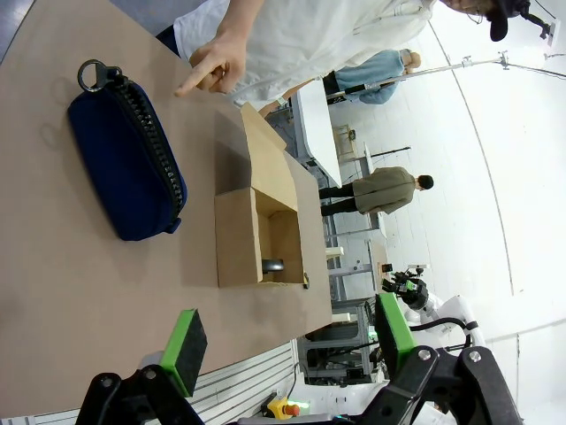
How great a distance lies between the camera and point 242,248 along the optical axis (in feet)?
1.89

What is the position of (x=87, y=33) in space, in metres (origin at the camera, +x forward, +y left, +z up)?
(0.356, 0.290, 0.272)

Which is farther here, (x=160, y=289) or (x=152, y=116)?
(x=160, y=289)

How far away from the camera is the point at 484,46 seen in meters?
3.73

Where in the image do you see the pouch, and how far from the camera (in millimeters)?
[128,165], 351 millimeters

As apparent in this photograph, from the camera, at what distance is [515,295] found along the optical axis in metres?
3.25

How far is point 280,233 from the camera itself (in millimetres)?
817

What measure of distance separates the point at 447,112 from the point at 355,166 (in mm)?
1610

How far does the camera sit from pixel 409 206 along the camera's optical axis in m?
4.12

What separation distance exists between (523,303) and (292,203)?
13.139ft

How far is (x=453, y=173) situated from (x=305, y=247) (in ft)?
12.09

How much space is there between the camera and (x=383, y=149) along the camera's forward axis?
14.576 feet

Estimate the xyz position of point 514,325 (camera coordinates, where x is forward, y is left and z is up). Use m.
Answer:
(3.163, -2.924, -1.372)

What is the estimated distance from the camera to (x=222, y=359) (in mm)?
545

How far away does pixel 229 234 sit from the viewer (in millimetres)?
594

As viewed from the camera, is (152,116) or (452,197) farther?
(452,197)

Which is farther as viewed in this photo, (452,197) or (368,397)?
(452,197)

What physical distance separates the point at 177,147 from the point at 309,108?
1.05 m
